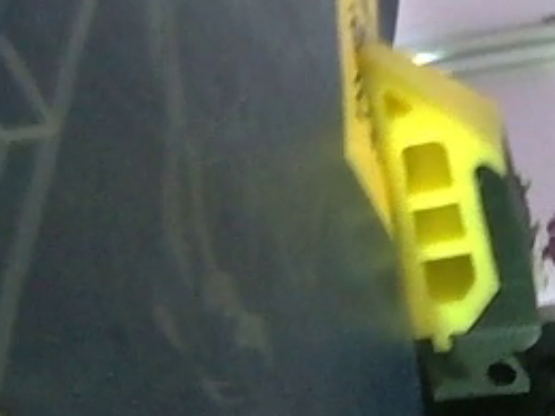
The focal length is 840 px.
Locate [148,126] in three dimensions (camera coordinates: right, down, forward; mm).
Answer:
(-12, -7, 75)

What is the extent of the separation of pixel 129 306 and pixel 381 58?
12.2 centimetres

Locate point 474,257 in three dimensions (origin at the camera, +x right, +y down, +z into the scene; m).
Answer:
(0.040, 0.010, 0.173)

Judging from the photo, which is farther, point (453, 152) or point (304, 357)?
point (453, 152)

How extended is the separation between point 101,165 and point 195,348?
21 millimetres

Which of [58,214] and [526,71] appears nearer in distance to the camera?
[58,214]

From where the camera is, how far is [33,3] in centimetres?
6.0

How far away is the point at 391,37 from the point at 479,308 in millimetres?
76

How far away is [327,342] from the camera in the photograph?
0.389ft

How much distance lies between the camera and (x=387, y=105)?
0.176 metres

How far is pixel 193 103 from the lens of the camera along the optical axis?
0.086 m

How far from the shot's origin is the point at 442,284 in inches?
7.05

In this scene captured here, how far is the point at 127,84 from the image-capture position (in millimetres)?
72

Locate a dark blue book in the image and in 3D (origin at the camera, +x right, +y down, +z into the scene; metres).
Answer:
(129,216), at (-0.012, 0.001, 0.069)

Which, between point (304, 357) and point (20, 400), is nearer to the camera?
point (20, 400)

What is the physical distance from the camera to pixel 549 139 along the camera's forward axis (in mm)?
777

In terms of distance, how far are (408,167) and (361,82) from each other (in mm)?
21

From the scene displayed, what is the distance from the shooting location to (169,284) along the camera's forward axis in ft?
0.245
